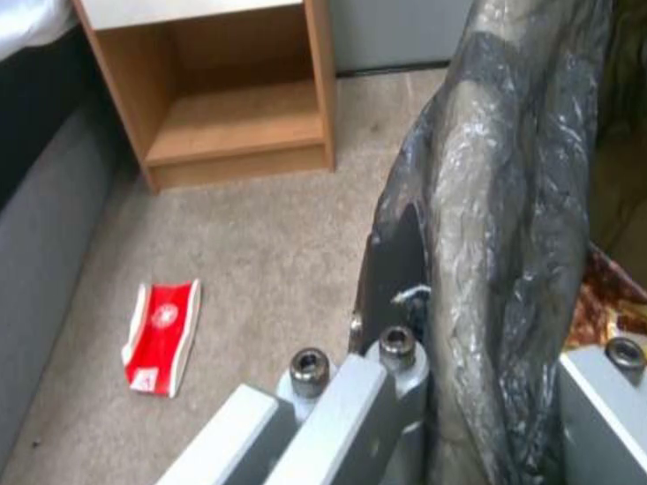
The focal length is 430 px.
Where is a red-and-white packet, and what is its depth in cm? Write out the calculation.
Position in the image: (161, 337)
Endpoints: (129, 324), (191, 342)
Size in pixels = sqrt((191 - 129)^2 + (342 - 324)^2) = 65 px
True size ≈ 10.5 cm
Depth = focal length * true size / size in pixels = 430 * 10.5 / 65 = 69.5 cm
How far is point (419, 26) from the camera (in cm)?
107.3
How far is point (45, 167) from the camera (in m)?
0.697
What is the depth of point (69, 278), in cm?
74.8
